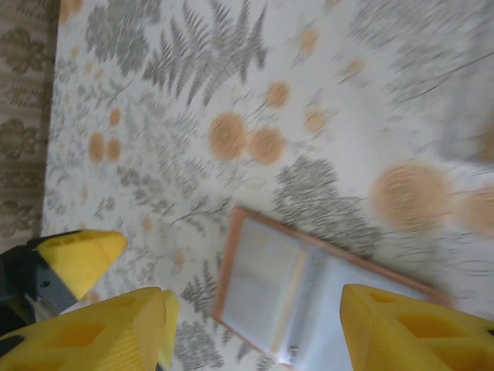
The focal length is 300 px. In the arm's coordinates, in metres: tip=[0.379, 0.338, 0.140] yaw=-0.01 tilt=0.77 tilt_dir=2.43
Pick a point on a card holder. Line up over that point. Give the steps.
Card holder: at (283, 277)
Where the gripper would land: (365, 243)
Error right in the image ≈ -0.062 m
Error up in the image ≈ -0.031 m
Image right, in the arm's axes = (cos(yaw), sin(yaw)) = (cos(-0.01), sin(-0.01)) = (1.000, -0.010)
Image up, in the arm's axes = (-sin(yaw), cos(yaw)) = (0.010, 1.000)
Move = error right × image right + error up × image up = -0.062 × (1.000, -0.010) + (-0.031) × (0.010, 1.000) = (-0.062, -0.030) m
Goal = tip + move = (0.379, 0.338) + (-0.062, -0.030) = (0.317, 0.308) m
Length of the move = √((-0.062)² + (-0.030)²) = 0.069 m
Lined up before the move (within 0.02 m)? 0.069 ≥ 0.02, so no
